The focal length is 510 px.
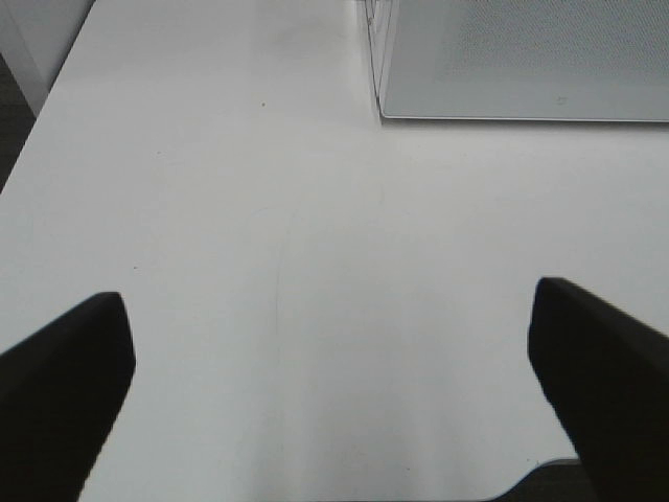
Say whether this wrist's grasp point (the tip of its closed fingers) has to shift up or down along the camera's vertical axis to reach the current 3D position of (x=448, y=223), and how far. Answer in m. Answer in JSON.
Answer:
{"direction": "up", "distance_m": 0.036}

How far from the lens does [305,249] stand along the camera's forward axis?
44.8cm

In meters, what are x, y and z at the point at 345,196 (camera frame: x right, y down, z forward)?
(0.012, -0.030, 0.489)

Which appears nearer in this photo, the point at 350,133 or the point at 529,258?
the point at 529,258

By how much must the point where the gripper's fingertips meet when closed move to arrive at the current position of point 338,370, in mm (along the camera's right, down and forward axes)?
(4, 73, 260)

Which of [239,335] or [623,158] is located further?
[623,158]

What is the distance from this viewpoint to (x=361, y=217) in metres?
0.473

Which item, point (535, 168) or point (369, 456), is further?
point (535, 168)

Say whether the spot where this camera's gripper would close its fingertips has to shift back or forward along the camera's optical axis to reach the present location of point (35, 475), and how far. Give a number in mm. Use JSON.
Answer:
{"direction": "back", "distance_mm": 36}

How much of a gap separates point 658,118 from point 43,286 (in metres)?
0.618

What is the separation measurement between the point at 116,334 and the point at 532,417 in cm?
33.1

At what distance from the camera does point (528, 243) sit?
1.512ft

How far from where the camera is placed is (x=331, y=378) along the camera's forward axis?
1.237 feet

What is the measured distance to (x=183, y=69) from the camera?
0.603m

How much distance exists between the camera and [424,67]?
50.2cm

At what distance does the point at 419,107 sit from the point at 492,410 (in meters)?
0.308

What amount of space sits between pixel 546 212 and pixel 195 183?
33.0 cm

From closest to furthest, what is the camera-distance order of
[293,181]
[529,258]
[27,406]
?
[27,406]
[529,258]
[293,181]

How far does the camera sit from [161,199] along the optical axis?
1.569 ft

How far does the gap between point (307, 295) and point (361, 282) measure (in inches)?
1.80

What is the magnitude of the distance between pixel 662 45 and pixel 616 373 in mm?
515

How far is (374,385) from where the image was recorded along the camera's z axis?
374 millimetres

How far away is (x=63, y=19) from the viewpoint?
0.614 m

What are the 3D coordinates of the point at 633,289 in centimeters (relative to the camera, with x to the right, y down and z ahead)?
(25.1, 5.1, 43.5)

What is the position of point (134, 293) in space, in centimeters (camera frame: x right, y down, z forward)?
(-15.9, 5.2, 41.5)

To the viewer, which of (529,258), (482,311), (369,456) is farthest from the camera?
(529,258)

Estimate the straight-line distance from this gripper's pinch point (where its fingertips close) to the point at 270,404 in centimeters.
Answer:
26.3
